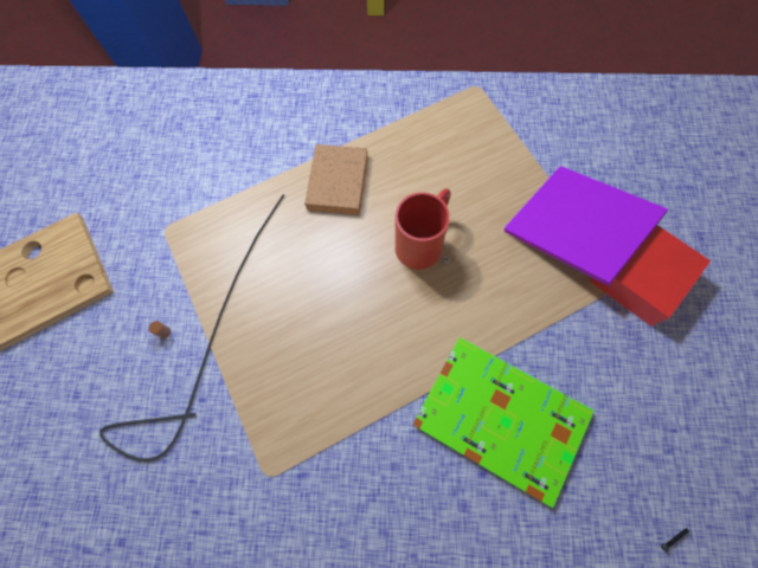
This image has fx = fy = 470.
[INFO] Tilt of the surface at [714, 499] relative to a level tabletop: 0 deg
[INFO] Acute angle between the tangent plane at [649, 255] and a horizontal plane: 0 deg
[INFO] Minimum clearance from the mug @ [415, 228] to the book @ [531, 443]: 11.1 cm
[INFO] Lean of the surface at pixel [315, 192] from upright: 90 deg
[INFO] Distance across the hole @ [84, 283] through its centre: 2.9 cm
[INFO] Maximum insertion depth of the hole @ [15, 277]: 0.6 cm
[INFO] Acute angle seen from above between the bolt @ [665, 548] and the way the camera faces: 62 deg
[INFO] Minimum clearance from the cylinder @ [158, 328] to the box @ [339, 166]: 25.9 cm
